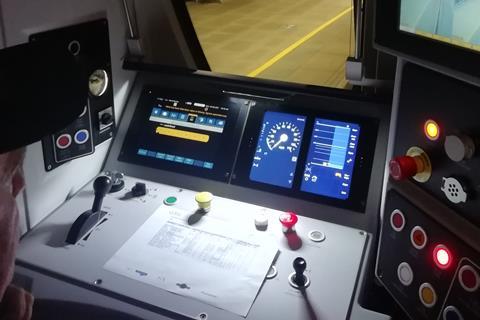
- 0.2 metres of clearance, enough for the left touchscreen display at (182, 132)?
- no
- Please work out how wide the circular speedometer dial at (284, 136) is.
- around 0.07 metres
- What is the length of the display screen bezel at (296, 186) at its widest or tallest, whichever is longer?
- around 0.28 metres
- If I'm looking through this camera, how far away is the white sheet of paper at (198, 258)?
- around 1.38 metres
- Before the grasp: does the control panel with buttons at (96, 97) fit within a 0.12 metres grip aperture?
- no
